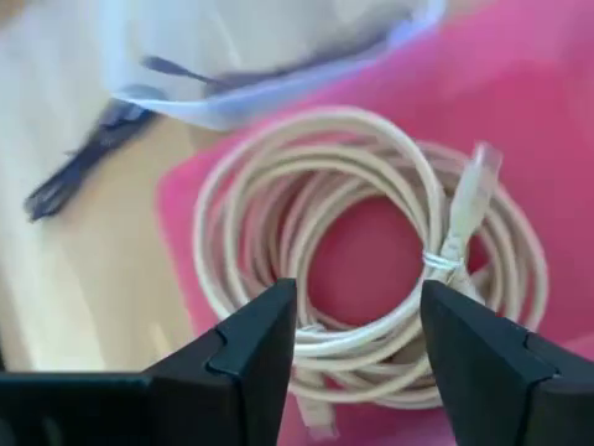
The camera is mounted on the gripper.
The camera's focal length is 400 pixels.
Operator: Give me the range from the camera to the pink tray near 577,186. Give it in cm.
Robot: ~22.1 centimetres
Operator: Report the depth value at pixel 397,284. Give it in cm.
Robot: ~24.6 centimetres
Operator: depth from camera for pixel 308,420
Give it in cm.
Robot: ~22.5 centimetres
